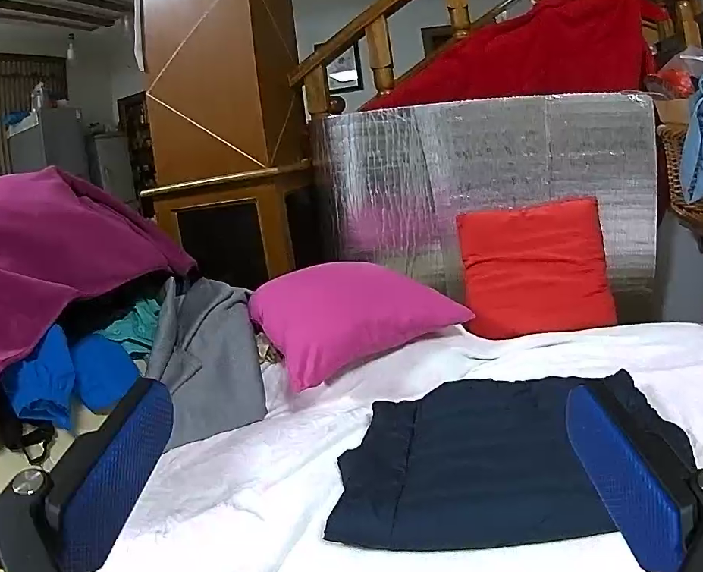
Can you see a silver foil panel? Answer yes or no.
yes
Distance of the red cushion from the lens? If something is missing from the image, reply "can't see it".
45.9 in
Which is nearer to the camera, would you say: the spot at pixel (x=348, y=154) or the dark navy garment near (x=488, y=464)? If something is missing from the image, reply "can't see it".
the dark navy garment near (x=488, y=464)
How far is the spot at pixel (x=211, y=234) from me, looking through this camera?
51.0 in
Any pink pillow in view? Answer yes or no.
yes
